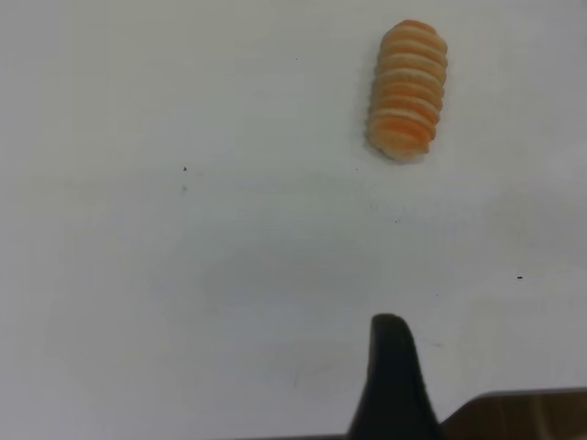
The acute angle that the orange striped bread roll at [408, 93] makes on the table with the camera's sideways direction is 79°.
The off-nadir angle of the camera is 27°.
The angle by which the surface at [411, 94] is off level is 6°.
